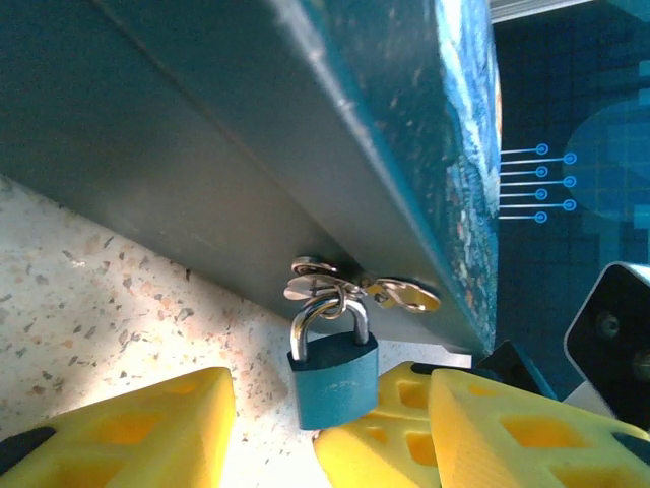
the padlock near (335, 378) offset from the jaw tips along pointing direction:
0.7 centimetres
